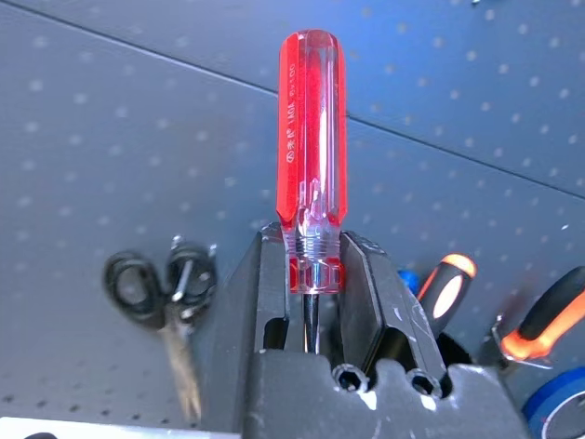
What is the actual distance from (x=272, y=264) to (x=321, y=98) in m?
0.057

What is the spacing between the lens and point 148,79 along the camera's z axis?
220mm

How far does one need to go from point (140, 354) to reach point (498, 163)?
300mm

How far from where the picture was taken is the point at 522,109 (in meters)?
0.245

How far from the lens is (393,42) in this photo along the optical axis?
0.225m

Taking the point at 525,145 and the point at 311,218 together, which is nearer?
the point at 311,218

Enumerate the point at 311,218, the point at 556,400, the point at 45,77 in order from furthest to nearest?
the point at 556,400 > the point at 45,77 > the point at 311,218

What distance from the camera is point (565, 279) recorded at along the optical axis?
272 mm

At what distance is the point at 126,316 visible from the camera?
26.6 cm

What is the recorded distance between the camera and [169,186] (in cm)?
24.1

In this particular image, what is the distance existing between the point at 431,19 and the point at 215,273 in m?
0.214

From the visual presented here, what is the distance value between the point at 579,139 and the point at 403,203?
12.9 cm

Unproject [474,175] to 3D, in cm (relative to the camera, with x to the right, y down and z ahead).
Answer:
(12.7, -3.1, 25.6)

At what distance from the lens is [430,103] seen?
23.8cm

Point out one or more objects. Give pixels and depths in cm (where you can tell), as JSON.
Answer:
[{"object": "red-handled screwdriver", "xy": [310, 154], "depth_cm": 11.6}, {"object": "black-handled scissors", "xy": [175, 300]}]

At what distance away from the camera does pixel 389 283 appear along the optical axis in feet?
0.306

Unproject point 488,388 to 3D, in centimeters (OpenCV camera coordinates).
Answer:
(3.5, 3.0, 6.5)

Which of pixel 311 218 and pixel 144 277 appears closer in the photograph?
pixel 311 218
